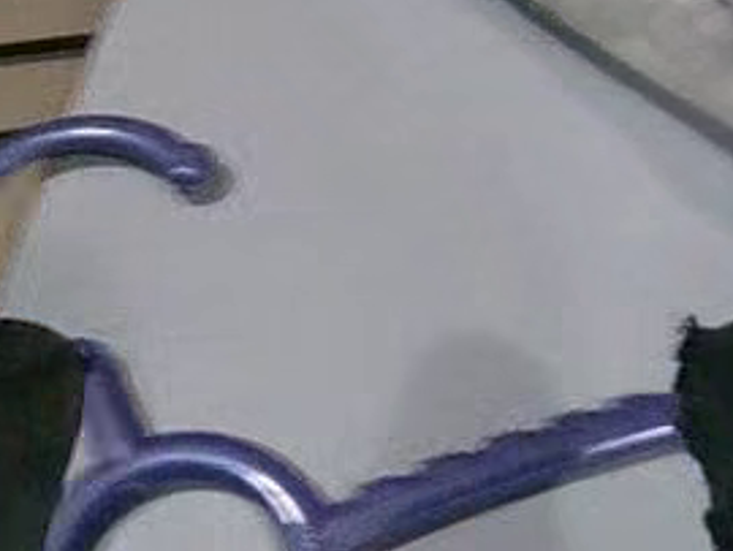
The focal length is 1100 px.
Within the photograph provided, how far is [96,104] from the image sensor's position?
0.203 meters

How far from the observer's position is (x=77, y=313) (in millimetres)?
174

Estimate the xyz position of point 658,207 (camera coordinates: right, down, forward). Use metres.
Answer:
(0.044, -0.011, 0.170)

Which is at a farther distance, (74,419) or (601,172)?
(601,172)

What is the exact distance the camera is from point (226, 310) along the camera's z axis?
0.171 m

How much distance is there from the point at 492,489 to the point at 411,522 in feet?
0.039

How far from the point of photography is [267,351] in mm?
166

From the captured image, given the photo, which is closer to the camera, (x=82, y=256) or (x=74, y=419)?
(x=74, y=419)

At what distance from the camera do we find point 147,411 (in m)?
0.162

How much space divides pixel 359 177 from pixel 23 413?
0.105 m

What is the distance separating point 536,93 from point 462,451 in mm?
66

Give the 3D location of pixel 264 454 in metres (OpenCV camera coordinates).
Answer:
(-0.015, 0.025, 0.154)

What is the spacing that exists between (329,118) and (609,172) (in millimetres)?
49

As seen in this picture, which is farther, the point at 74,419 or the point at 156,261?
the point at 156,261

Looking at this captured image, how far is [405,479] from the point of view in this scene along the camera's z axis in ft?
0.495

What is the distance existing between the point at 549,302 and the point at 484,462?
2.8cm

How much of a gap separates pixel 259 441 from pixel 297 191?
0.046 metres

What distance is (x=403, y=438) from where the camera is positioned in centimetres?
15.5

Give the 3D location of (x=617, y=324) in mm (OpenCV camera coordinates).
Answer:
(36, 7, 161)

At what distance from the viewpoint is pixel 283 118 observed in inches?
7.61

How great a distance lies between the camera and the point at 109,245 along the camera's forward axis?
0.595ft
